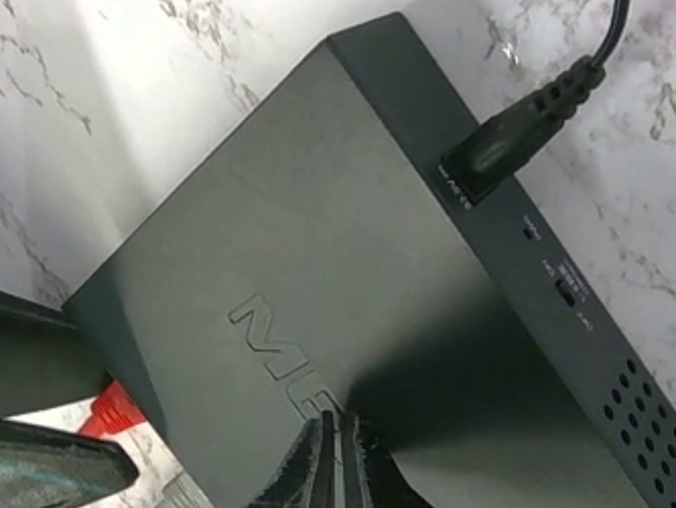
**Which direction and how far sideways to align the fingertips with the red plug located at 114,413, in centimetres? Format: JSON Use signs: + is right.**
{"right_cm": -5.8}

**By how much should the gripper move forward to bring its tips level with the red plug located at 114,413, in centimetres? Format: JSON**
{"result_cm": 3.5}

